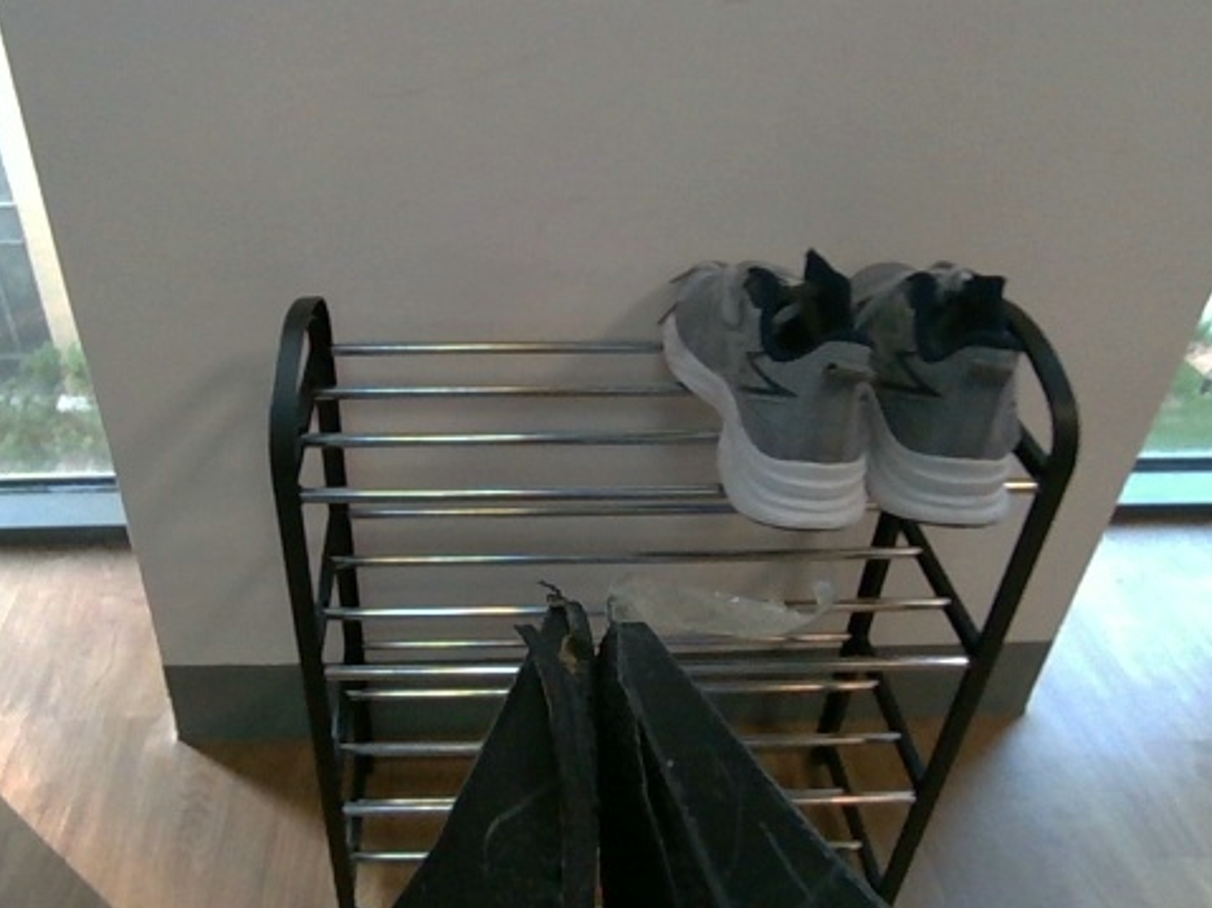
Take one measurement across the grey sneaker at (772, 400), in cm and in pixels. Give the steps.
Real size ≈ 14.9 cm
Opposite edges: (756, 263), (787, 527)
Apparent size = √((787 − 756)² + (527 − 263)²) = 266 px
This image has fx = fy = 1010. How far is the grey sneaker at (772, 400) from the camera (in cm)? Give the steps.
Depth = focal length × real size / apparent size = 1010 × 14.9 / 266 = 56.6 cm
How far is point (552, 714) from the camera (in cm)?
7.9
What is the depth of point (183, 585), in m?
0.913
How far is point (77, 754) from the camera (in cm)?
96.8
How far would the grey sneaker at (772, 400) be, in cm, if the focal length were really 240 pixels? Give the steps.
Depth = focal length × real size / apparent size = 240 × 14.9 / 266 = 13.4 cm
